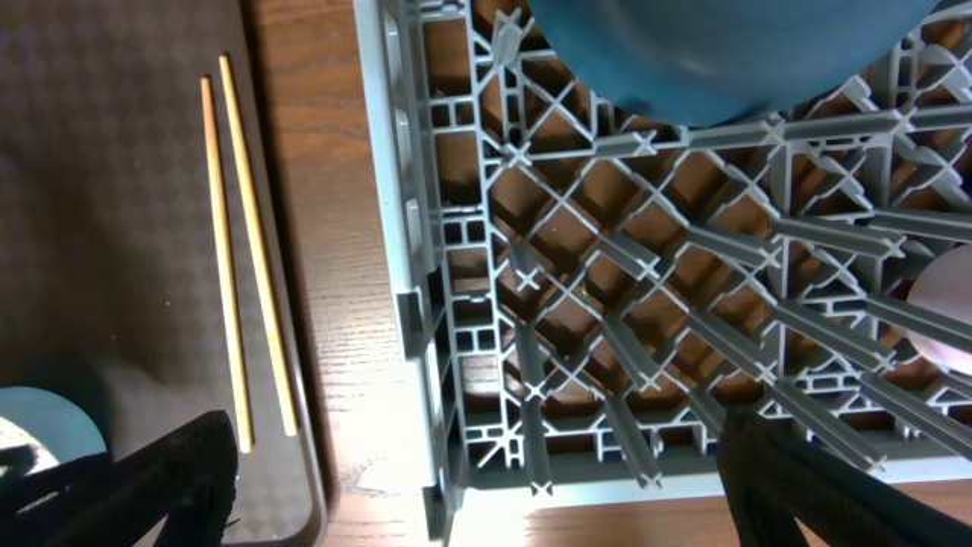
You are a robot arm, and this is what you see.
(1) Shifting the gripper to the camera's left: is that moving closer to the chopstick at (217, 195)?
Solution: Yes
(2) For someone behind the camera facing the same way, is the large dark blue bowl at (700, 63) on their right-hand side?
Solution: Yes
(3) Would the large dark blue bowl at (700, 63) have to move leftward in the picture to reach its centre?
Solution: Yes
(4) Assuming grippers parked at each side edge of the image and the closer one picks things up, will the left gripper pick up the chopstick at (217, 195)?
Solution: Yes
